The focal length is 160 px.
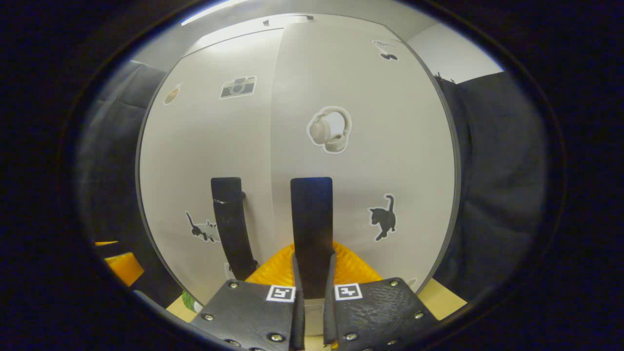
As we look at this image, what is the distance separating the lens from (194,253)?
0.466 ft

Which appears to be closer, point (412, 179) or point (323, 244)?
point (323, 244)

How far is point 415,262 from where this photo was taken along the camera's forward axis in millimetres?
154

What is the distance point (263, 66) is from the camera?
0.14 meters

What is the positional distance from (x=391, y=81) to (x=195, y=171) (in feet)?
0.88

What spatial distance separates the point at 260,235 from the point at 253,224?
15 mm

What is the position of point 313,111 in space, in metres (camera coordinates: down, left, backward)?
(-0.077, -0.001, -0.143)

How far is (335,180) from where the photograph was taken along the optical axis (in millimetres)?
146

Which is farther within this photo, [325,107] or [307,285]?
[325,107]

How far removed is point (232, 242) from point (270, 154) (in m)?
0.10

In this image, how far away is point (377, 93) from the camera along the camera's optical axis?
5.66 inches

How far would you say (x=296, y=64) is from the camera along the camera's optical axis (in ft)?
0.46

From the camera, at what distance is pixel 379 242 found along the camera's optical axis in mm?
150

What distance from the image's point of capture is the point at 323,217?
0.364ft

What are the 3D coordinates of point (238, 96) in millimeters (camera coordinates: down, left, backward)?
(-106, 85, -139)

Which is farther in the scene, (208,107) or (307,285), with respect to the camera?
(208,107)

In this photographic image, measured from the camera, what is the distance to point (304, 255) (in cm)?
11.3

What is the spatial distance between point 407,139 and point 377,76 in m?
0.10

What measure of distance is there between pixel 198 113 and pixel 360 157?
199mm

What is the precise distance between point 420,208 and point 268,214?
171mm

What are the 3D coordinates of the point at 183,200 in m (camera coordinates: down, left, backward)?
(0.029, 0.157, -0.139)
